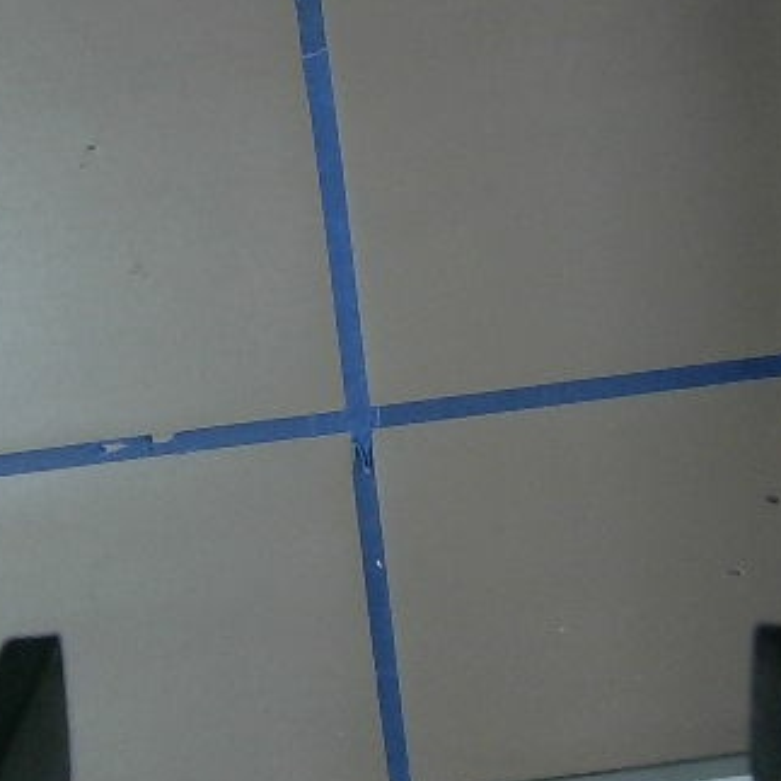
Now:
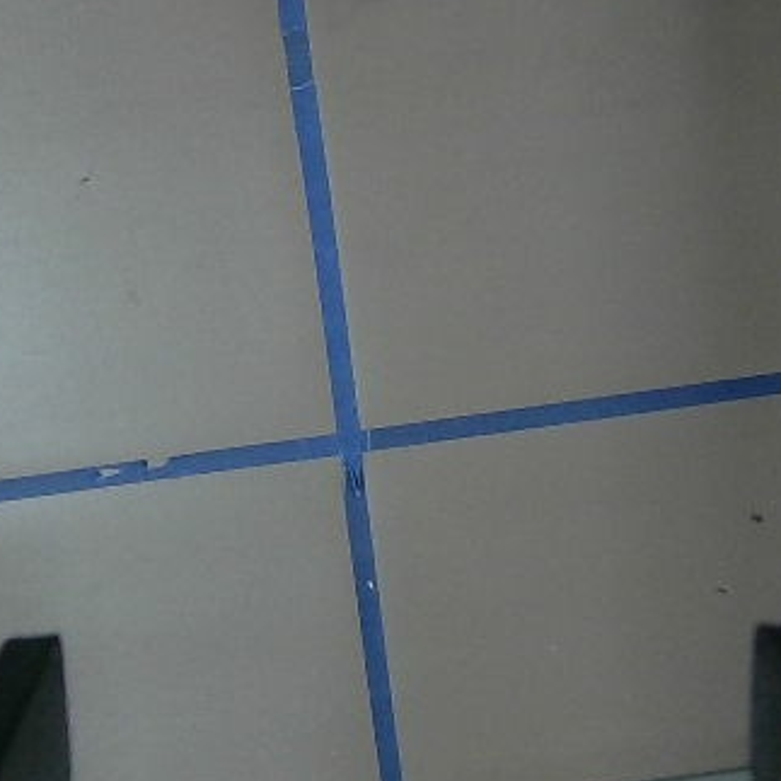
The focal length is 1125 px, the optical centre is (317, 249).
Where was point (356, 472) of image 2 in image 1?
[365, 449]
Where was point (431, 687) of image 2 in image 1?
[439, 668]
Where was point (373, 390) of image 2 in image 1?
[383, 367]
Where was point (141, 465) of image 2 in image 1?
[146, 440]
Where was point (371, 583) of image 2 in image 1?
[378, 562]
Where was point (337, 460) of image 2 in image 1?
[346, 437]
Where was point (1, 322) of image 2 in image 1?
[4, 294]
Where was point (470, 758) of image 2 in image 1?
[477, 739]
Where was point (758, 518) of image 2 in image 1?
[773, 500]
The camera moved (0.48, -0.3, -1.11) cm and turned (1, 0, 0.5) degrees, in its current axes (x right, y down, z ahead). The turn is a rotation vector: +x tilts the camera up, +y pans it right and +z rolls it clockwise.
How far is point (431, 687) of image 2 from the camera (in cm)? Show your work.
Same point in image 1: (439, 668)
Lens distortion: small
With the camera's turn undone = (439, 668) rotated by (-1, 0, -0.5) degrees = (444, 689)
Shift in x = 444 - 431 = 13 px
Pixels from centre = 444 - 317 = 127 px
Depth = (focal length * move right - pixels from centre * move ahead) / shift = (1125 * 0.48 - 127 * (-1.11)) / 13 = (540 - (-140.97)) / 13 = 680.97 / 13 = 52.4 cm
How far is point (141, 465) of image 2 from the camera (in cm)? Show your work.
Same point in image 1: (146, 440)
Lens distortion: small
With the camera's turn undone = (146, 440) rotated by (-1, 0, -0.5) degrees = (147, 462)
Shift in x = 147 - 141 = 6 px, too small to triangulate
Depth by eye ~ 48.9 cm
